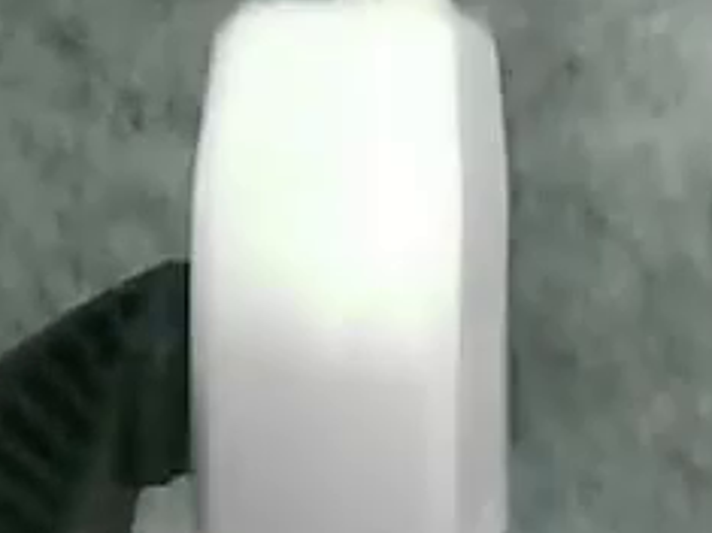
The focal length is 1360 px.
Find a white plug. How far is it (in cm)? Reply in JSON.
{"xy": [349, 183], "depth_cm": 10.9}
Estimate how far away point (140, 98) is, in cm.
12.9
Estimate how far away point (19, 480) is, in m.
0.10
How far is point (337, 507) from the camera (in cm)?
11.2
